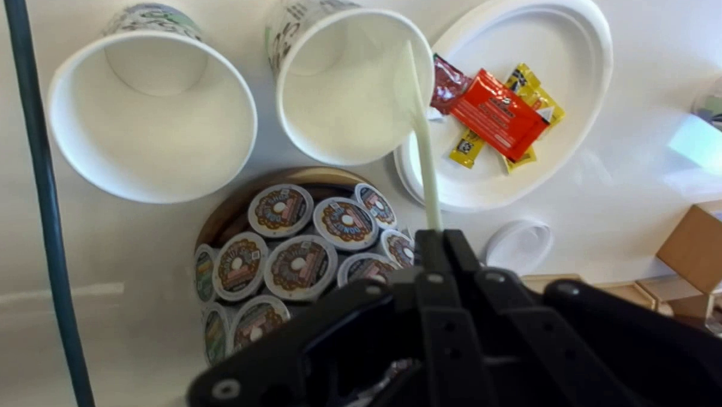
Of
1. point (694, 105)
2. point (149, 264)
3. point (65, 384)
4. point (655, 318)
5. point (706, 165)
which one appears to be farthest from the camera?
point (706, 165)

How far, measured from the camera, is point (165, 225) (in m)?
0.369

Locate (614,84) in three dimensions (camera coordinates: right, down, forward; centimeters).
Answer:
(26.4, -12.4, 46.3)

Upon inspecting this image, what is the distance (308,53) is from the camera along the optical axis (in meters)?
0.307

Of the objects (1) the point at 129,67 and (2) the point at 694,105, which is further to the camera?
(2) the point at 694,105

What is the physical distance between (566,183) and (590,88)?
13.7cm

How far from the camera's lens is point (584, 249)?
2.111 ft

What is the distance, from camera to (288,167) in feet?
1.240

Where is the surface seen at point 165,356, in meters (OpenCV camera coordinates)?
(-0.208, 0.163, 0.464)

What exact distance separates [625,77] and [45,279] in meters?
0.577

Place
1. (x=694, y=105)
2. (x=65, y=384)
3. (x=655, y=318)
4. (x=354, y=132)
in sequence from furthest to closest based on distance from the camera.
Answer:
(x=694, y=105), (x=65, y=384), (x=354, y=132), (x=655, y=318)

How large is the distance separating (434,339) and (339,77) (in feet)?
0.812

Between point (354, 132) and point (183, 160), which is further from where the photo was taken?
point (354, 132)

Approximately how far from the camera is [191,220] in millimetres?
375

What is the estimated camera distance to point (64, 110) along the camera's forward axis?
0.657ft

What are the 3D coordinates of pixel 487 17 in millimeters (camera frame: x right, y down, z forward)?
(97, -144, 343)

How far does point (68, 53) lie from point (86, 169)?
112 mm

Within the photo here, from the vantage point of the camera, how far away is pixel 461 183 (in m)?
0.457

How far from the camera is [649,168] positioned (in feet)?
1.902

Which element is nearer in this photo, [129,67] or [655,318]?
[655,318]

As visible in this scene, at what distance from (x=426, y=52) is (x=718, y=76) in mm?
477

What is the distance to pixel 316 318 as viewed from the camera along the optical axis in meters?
0.107

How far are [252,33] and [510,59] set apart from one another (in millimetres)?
226
